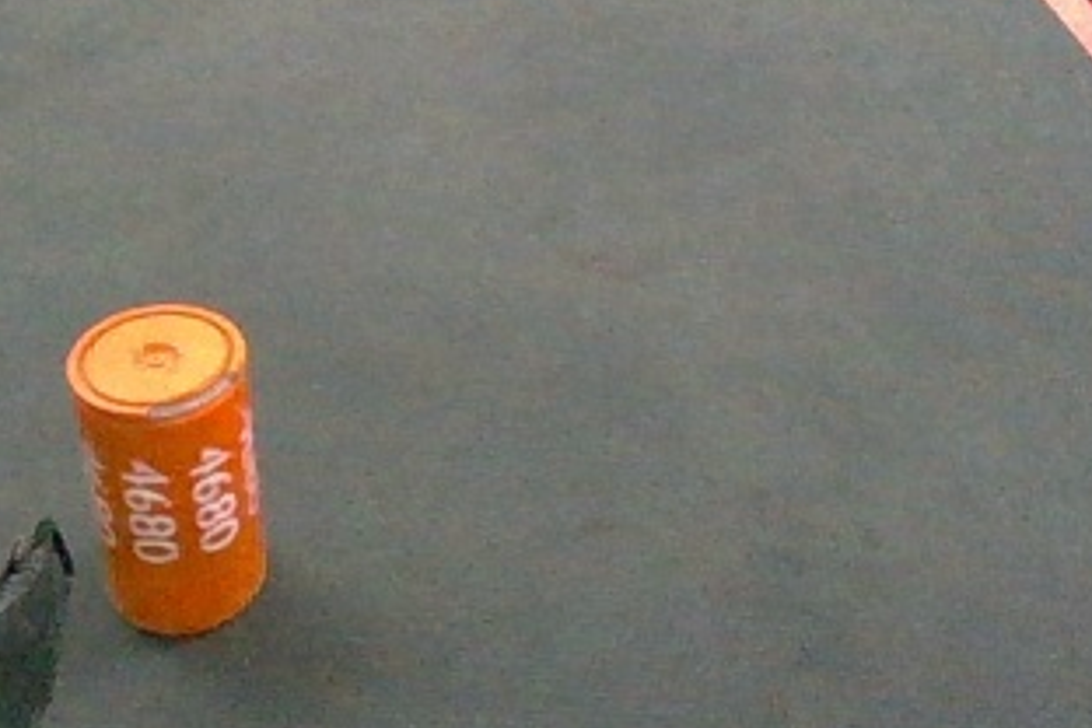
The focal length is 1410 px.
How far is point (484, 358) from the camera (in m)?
0.504
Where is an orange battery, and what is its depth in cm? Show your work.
Pixel: (173, 470)
Edges: (152, 304), (184, 635)
Size in the image = √((184 - 152)² + (635 - 304)²) = 333 px
True size ≈ 9.1 cm
Distance = focal length · true size / size in the image = 1410 · 9.1 / 333 = 38.5 cm
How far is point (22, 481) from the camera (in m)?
0.439
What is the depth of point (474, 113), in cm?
68.6
